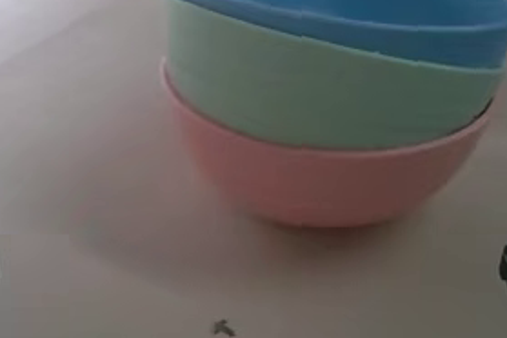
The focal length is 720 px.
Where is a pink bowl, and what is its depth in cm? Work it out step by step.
Location: (317, 171)
Edge pixels: (182, 138), (452, 177)
Apparent span = sqrt((452 - 182)**2 + (177 - 138)**2) = 273 px
Real span ~ 10.0 cm
Distance from the camera = focal length * real span / apparent span = 720 * 10.0 / 273 = 26.4 cm
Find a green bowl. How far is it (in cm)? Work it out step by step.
Location: (320, 89)
Edge pixels: (170, 56), (467, 125)
Apparent span = sqrt((467 - 170)**2 + (125 - 56)**2) = 305 px
Real span ~ 10.6 cm
Distance from the camera = focal length * real span / apparent span = 720 * 10.6 / 305 = 25.0 cm
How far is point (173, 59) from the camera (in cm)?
26.1
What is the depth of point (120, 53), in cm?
42.3
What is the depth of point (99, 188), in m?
0.31
